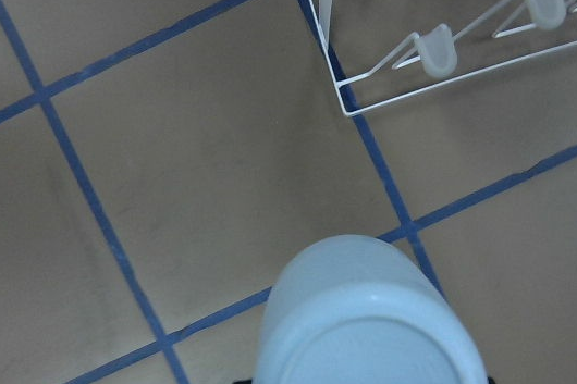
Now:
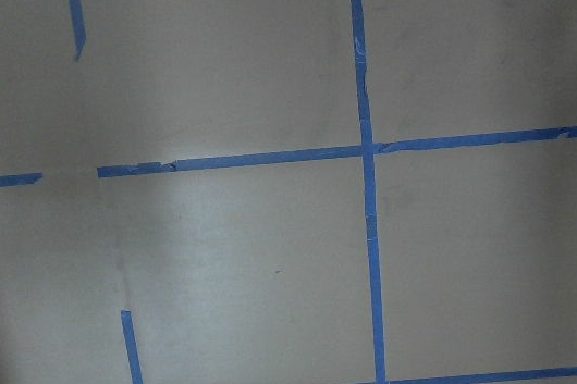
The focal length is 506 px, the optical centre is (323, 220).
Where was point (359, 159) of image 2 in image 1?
[160, 353]
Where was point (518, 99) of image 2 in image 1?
[290, 241]
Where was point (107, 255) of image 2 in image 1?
out of view
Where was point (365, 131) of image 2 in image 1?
[155, 326]
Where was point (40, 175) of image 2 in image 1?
out of view
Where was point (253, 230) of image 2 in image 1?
out of view
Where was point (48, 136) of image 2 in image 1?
out of view
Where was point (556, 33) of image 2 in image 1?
[298, 169]
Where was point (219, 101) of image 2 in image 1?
[7, 349]
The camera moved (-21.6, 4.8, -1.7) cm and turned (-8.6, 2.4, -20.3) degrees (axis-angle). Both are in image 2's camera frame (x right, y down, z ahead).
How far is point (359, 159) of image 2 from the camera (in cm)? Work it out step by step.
Same point in image 1: (160, 353)
Lens distortion: small
Without the rotation = (160, 353) rotated by (8.6, -2.4, 20.3) degrees = (117, 210)
Shift in x = 117 - 359 = -242 px
Pixels from centre = 117 - 323 = -206 px
Depth = (focal length × move right - pixels from centre × move ahead) / shift = (506 × (-21.6) - (-206) × (-1.7)) / (-242) = (-10929.6 - 350.2) / (-242) = -11279.8 / (-242) = 46.6 cm
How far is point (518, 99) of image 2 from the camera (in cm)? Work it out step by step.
Same point in image 1: (290, 241)
Lens distortion: small
Without the rotation = (290, 241) rotated by (8.6, -2.4, 20.3) degrees = (277, 150)
Shift in x = 277 - 518 = -241 px
Pixels from centre = 277 - 323 = -46 px
Depth = (focal length × move right - pixels from centre × move ahead) / shift = (506 × (-21.6) - (-46) × (-1.7)) / (-241) = (-10929.6 - 78.2) / (-241) = -11007.8 / (-241) = 45.7 cm
